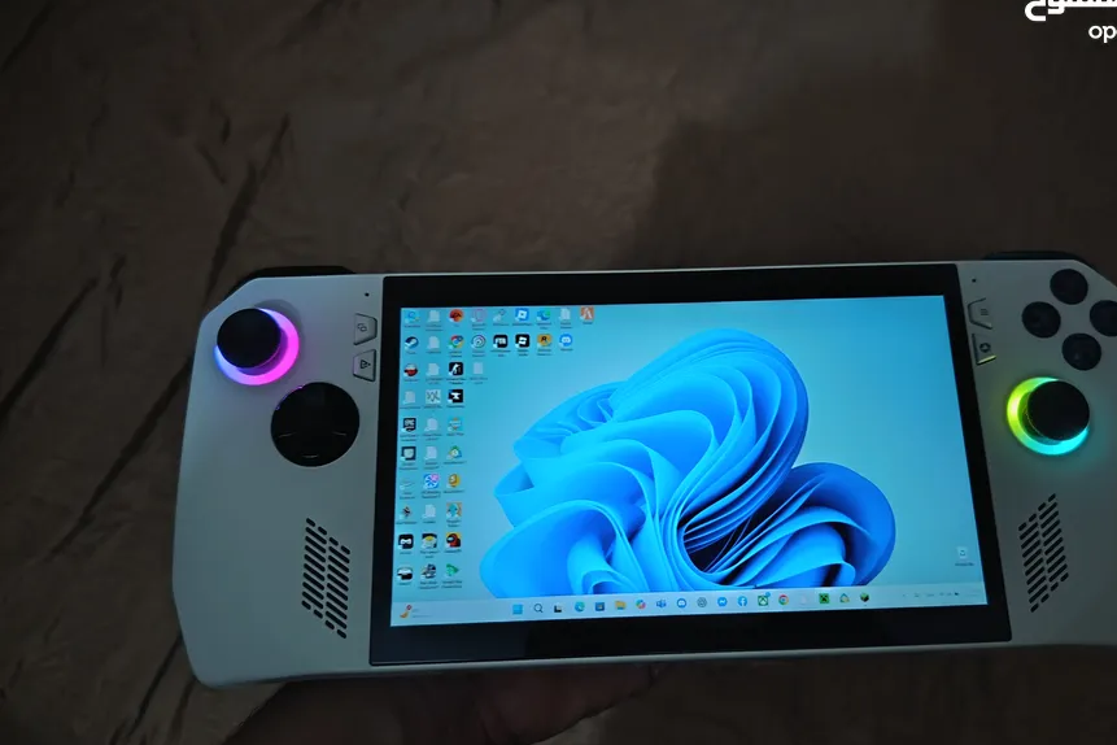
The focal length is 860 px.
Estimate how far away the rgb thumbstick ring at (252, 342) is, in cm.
23.8
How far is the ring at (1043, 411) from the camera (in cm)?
24.0
